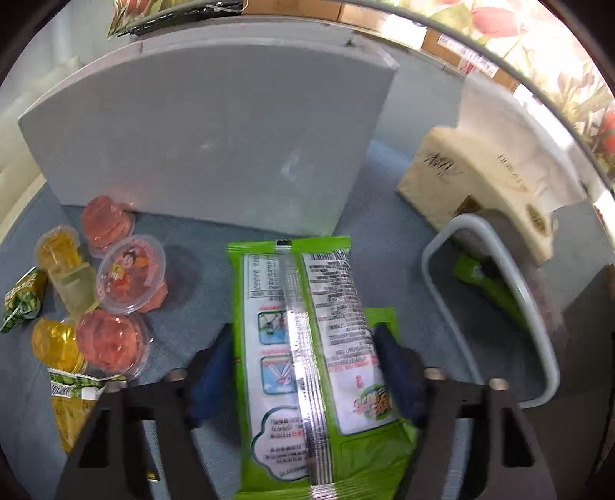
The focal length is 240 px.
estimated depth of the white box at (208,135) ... 9.7 centimeters.
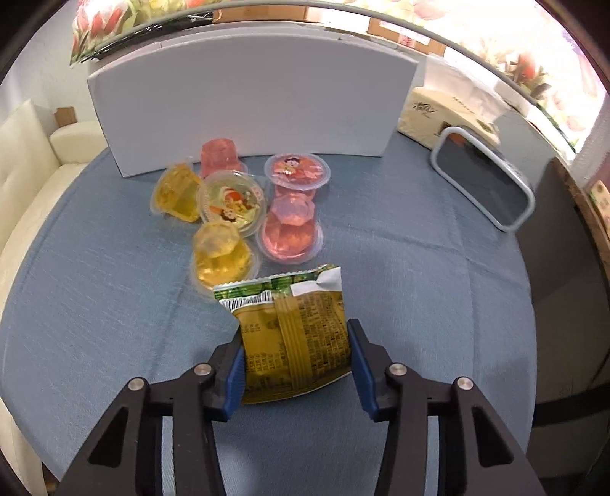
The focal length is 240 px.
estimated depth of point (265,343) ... 9.6 centimeters.
